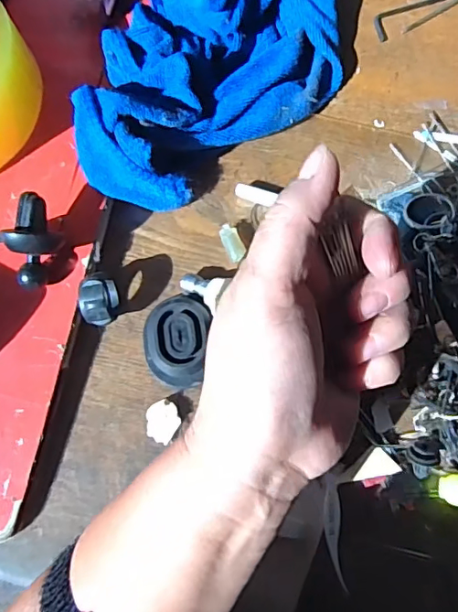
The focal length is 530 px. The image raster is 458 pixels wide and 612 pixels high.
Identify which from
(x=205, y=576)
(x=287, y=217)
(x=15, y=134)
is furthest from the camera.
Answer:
(x=15, y=134)

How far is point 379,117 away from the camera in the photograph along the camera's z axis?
341 mm

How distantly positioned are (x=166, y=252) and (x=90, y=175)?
6.3cm

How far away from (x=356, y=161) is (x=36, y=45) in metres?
0.220

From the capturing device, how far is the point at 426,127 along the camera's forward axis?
336 mm

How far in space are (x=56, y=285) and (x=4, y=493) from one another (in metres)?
0.112

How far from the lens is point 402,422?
291 millimetres

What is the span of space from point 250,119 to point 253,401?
0.206 meters

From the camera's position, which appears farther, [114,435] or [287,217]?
[114,435]

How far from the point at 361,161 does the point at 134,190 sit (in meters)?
0.142

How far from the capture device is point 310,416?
18.1 cm

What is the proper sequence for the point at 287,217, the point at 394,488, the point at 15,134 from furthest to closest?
the point at 15,134
the point at 394,488
the point at 287,217

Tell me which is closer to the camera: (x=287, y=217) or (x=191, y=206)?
(x=287, y=217)

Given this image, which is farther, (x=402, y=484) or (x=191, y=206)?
(x=191, y=206)

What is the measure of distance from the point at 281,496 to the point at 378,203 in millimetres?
201

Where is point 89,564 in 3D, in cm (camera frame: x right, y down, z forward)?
(-5.3, 9.7, 20.3)

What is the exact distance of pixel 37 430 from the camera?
286 millimetres

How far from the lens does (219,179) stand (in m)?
0.334

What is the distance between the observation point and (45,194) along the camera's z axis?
313 millimetres

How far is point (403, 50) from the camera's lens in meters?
0.352

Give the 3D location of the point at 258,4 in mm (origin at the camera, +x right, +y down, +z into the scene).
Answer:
(18, -187, 326)

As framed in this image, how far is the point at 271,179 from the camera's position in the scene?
0.334 m

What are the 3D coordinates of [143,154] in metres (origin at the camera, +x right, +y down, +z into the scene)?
(-0.046, -0.082, 0.287)
